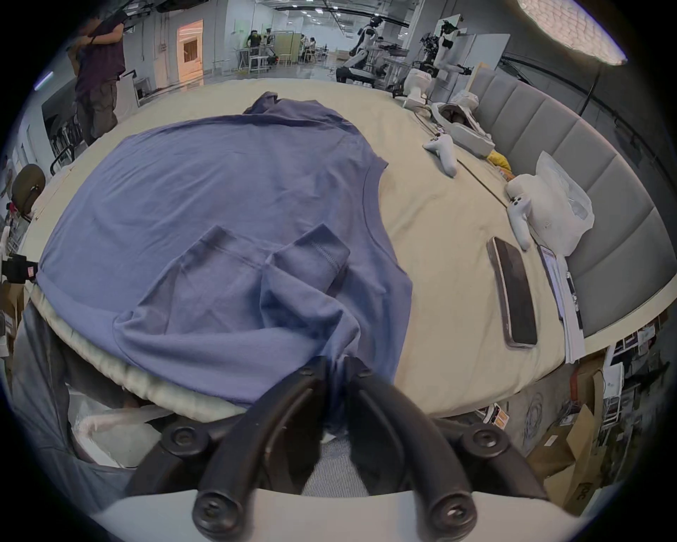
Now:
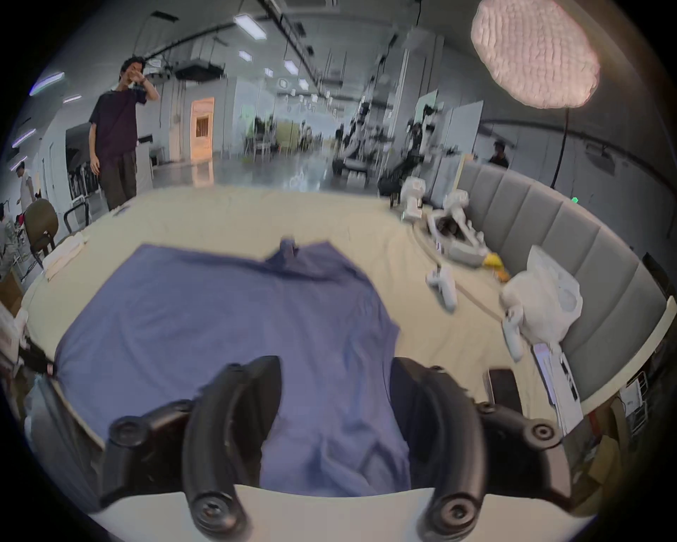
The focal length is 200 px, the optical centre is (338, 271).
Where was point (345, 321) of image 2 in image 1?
[322, 153]
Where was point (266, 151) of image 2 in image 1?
[263, 63]
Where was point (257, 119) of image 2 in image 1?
[253, 32]
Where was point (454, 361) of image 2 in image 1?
[452, 213]
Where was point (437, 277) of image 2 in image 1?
[435, 141]
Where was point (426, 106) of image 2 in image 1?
[446, 22]
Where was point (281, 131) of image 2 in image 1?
[281, 43]
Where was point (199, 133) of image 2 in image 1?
[187, 58]
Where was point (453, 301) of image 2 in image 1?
[453, 164]
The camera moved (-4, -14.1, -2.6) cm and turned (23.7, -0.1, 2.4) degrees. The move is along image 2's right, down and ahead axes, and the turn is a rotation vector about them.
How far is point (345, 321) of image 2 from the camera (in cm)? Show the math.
Same point in image 1: (322, 153)
Lens distortion: too large to triangulate
Depth by eye ≈ 34.2 cm
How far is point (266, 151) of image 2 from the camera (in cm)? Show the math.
Same point in image 1: (263, 63)
Lens distortion: too large to triangulate
Depth by eye ≈ 475.2 cm
